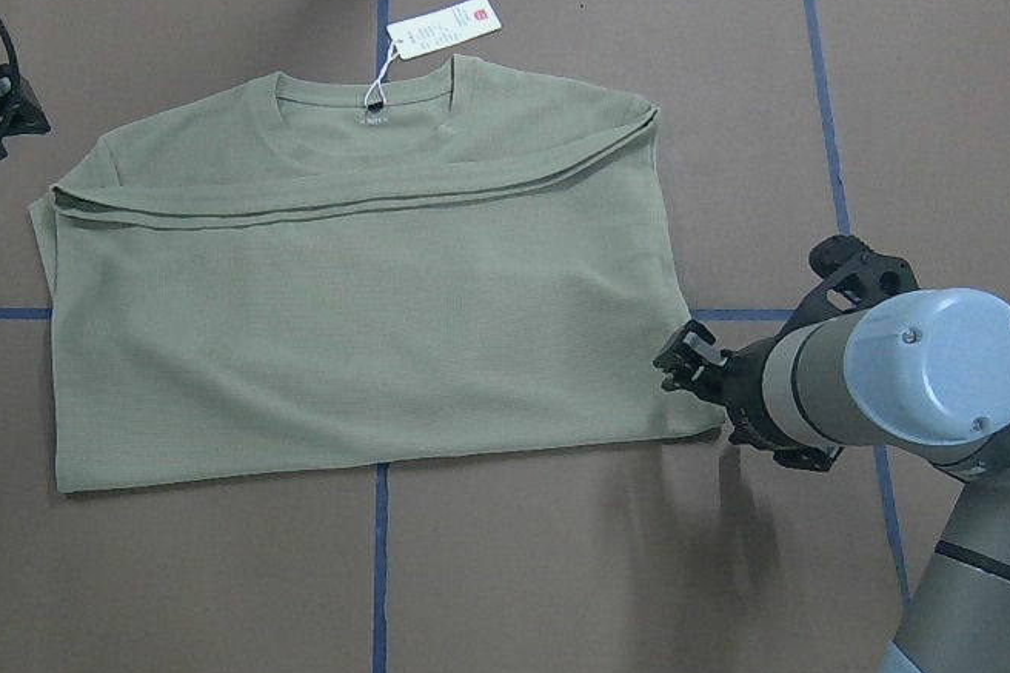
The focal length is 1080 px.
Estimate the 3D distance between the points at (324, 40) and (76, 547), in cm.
51.5
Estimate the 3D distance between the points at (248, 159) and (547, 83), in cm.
27.8
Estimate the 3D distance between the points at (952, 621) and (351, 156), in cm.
61.2
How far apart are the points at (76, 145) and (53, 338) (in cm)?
20.2
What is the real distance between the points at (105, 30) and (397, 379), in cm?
44.8
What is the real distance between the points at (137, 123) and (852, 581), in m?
0.712
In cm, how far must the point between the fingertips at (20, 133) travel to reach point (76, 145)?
12.9
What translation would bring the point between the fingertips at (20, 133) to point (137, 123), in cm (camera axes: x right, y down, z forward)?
5.7, -4.6, 13.1
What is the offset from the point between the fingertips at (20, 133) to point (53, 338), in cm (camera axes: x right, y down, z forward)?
1.3, 15.4, 3.5
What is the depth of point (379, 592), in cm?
81.7
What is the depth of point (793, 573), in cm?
82.4
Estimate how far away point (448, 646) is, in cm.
80.1
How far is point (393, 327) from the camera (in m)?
0.884
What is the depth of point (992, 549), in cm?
55.9
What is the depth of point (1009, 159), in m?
0.964
